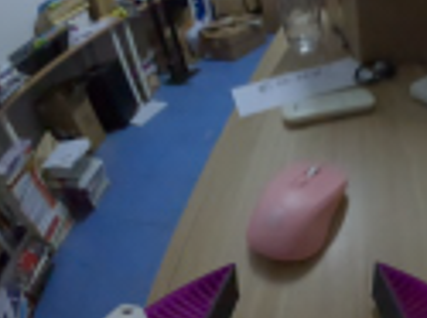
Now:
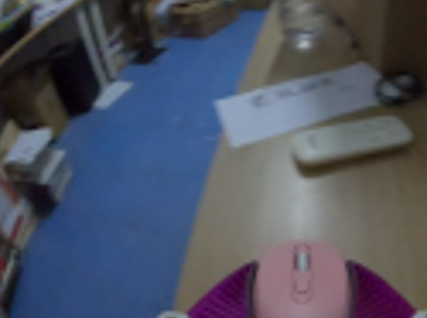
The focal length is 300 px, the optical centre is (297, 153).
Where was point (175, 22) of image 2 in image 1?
[206, 45]
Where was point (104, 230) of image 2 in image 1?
[137, 231]
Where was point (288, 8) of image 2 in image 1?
[290, 20]
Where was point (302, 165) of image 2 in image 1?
[287, 123]
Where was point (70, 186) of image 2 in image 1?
[106, 193]
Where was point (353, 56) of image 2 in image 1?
[342, 53]
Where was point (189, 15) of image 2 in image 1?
[219, 39]
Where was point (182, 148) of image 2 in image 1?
hidden
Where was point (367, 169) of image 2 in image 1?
[337, 125]
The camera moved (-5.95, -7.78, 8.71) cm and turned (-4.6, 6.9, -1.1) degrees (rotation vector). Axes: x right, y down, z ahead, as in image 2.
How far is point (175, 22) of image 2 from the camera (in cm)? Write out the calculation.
In image 1: (206, 45)
Lens distortion: too large to triangulate
Depth by eye ≈ 232.2 cm
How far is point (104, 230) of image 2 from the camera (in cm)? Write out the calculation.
In image 1: (137, 231)
Lens distortion: too large to triangulate
Depth by eye ≈ 102.5 cm
